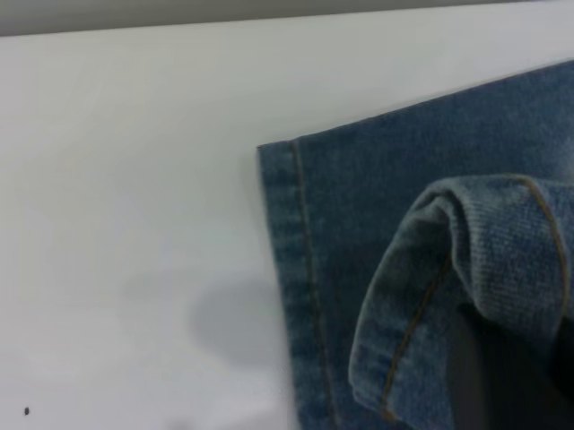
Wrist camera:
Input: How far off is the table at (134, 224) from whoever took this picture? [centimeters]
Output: 22.7 cm
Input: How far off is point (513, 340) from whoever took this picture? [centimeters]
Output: 10.8 cm
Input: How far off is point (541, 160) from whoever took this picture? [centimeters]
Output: 24.8 cm
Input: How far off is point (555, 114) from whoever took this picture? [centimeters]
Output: 25.8 cm
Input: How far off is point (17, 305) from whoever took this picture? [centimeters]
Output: 21.3 cm
